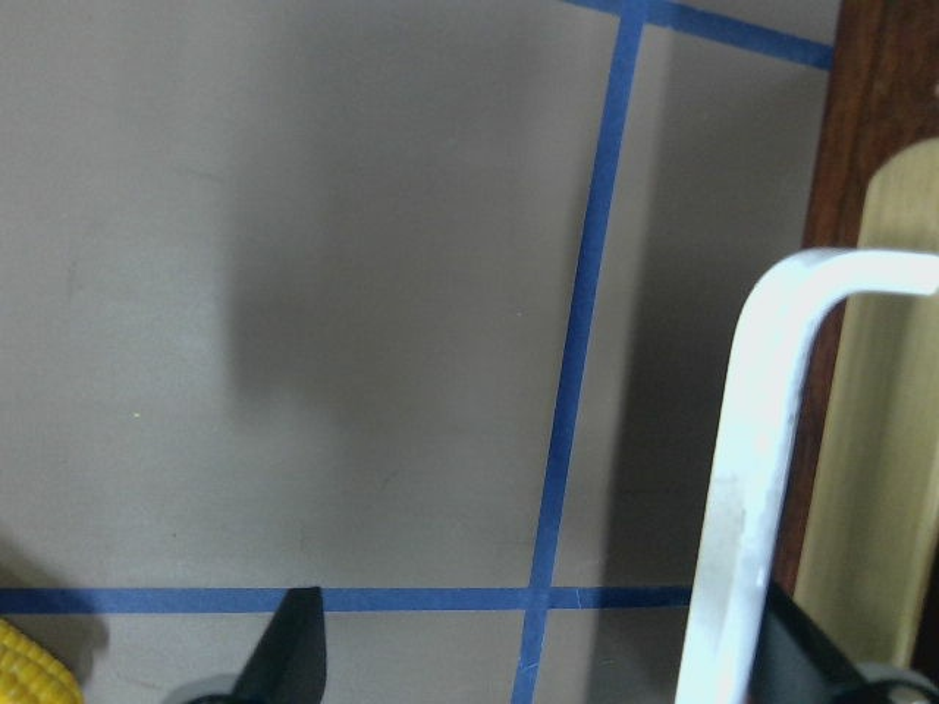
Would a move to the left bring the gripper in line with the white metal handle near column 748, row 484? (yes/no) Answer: No.
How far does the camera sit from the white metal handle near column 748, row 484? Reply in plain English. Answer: Estimated at 5.4 inches.
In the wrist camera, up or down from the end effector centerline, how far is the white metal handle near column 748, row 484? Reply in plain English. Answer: 1.3 inches up in the tool frame.
